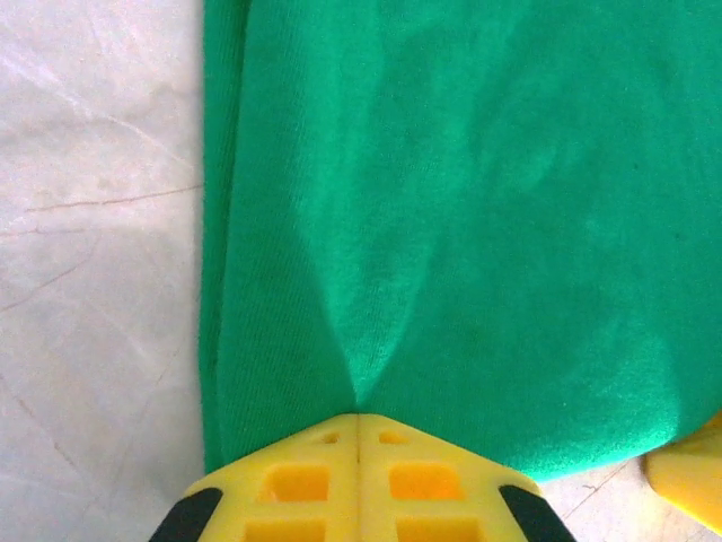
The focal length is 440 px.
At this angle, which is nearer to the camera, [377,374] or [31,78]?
[31,78]

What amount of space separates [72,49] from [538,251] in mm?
112

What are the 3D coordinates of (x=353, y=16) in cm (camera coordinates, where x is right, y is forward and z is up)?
(0.0, 9.4, 5.5)

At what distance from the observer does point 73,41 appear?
0.241 feet

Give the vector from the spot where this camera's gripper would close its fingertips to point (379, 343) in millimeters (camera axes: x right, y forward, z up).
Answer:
(5, 2, 20)

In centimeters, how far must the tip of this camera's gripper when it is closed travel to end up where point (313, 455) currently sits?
2.2

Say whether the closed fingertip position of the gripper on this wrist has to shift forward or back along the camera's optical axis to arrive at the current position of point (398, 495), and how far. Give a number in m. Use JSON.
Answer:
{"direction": "back", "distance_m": 0.022}

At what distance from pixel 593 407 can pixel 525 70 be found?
0.307ft

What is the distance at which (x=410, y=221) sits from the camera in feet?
0.33

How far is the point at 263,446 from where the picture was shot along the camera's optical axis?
0.263 feet

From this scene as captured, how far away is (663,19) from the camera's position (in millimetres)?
148

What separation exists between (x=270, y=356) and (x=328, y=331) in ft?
0.04

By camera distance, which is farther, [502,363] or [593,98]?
[593,98]

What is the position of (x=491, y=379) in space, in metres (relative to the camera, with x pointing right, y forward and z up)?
(0.034, 0.108, -0.026)

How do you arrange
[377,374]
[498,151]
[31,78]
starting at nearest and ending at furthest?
[31,78], [377,374], [498,151]

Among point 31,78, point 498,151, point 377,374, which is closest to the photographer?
point 31,78

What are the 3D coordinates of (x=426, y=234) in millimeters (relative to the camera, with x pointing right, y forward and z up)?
(17, 104, 9)

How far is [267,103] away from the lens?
83mm

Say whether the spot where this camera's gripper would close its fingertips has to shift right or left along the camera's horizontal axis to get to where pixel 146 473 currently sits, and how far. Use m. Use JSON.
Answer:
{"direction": "left", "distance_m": 0.037}

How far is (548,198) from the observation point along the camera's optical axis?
12.2cm

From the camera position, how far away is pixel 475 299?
109 millimetres

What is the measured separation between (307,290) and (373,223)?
0.074 ft

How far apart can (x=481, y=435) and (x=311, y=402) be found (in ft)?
0.15

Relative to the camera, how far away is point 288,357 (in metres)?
0.08

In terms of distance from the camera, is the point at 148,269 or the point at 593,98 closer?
the point at 148,269

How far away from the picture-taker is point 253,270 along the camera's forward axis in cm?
8.2

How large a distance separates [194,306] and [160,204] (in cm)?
1.9
